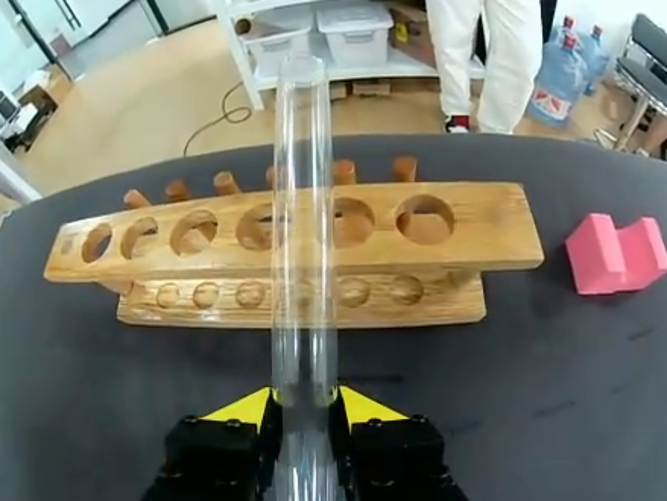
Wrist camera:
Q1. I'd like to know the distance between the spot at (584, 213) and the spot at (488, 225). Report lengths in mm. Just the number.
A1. 174

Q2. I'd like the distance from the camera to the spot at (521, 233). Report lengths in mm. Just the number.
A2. 104

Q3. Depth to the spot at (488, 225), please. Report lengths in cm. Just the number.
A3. 10.7

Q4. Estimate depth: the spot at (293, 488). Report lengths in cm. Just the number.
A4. 8.1

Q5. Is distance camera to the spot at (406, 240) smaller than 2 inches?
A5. no

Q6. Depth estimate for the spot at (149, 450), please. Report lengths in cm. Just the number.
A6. 15.3

